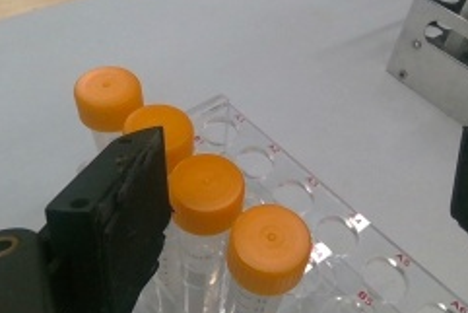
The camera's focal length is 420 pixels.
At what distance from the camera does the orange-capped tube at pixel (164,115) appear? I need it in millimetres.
128 millimetres.
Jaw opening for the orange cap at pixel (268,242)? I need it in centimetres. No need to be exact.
2 centimetres.
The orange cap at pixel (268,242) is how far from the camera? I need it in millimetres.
103 millimetres.
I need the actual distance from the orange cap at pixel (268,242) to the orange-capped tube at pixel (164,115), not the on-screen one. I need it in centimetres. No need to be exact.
5 centimetres.
